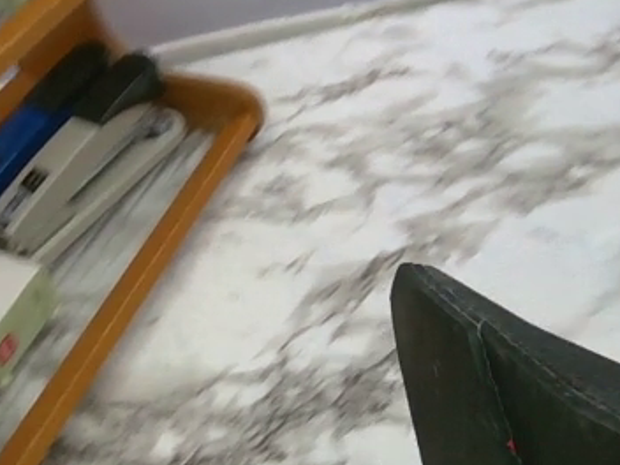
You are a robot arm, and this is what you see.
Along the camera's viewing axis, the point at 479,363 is 11cm out.
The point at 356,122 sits 51cm from the camera.
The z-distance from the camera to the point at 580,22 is 59cm.
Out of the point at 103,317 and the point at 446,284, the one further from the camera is the point at 103,317.
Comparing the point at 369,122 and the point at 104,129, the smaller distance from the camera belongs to the point at 104,129.
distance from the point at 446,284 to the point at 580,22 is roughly 52cm
